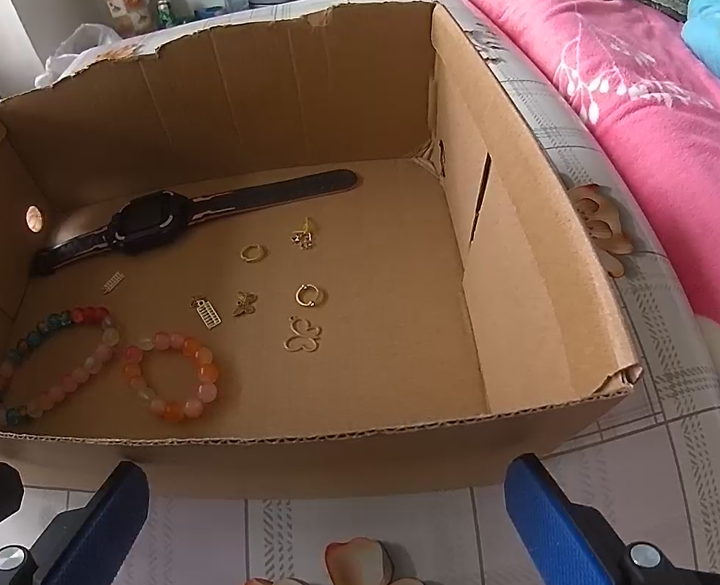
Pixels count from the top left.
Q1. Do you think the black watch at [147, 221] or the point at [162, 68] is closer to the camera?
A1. The point at [162, 68].

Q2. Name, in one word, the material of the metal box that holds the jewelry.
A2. Cardboard

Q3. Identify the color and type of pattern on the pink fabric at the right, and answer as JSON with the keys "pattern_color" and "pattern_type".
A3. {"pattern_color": "white", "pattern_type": "leafy branches"}

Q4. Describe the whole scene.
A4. An open cardboard box sits on a light, patterned cloth, holding a dark watch, two beaded bracelets and several small gold-colored rings and charms. Pink fabric with a white design lies to the right of the box. Two blue and black gripper fingers reach in from the bottom of the view.

